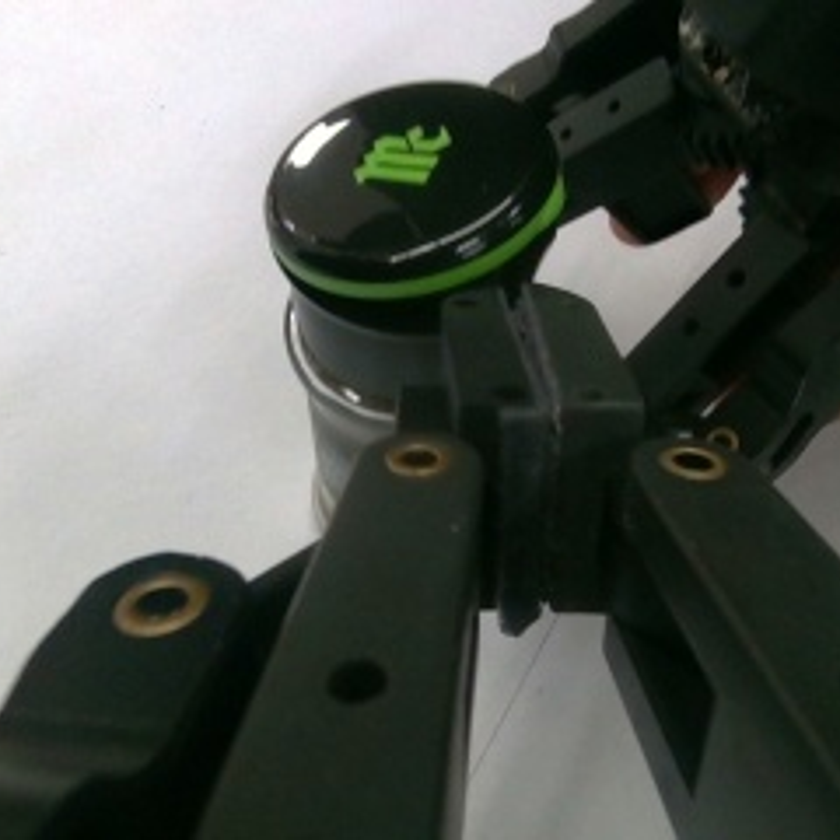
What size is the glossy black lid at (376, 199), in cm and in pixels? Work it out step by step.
Actual span: about 4.0 cm
Endpoints: (271, 226), (553, 156)
Span in pixels = sqrt((553 - 271)^2 + (226 - 156)^2) = 291 px
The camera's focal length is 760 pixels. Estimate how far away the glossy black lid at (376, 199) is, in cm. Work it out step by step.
Distance from the camera = focal length * actual span / span in pixels = 760 * 4.0 / 291 = 10.4 cm
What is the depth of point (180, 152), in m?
0.255
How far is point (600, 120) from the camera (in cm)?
14.1
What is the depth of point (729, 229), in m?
0.260
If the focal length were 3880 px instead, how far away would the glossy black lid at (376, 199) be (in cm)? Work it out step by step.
Distance from the camera = focal length * actual span / span in pixels = 3880 * 4.0 / 291 = 53.3 cm
